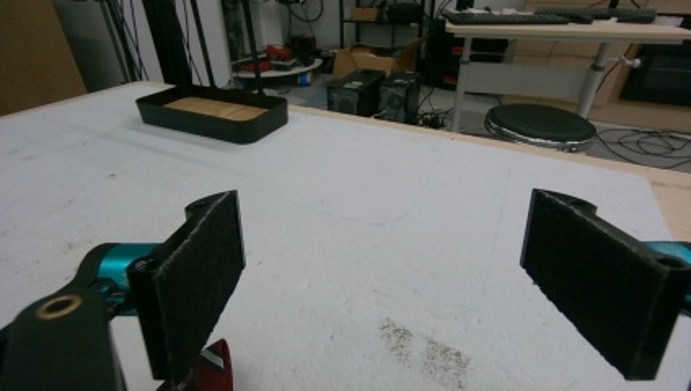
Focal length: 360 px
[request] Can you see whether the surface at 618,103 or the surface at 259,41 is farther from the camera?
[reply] surface at 259,41
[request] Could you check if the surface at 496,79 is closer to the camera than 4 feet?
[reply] no
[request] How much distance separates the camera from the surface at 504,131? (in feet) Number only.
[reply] 3.5
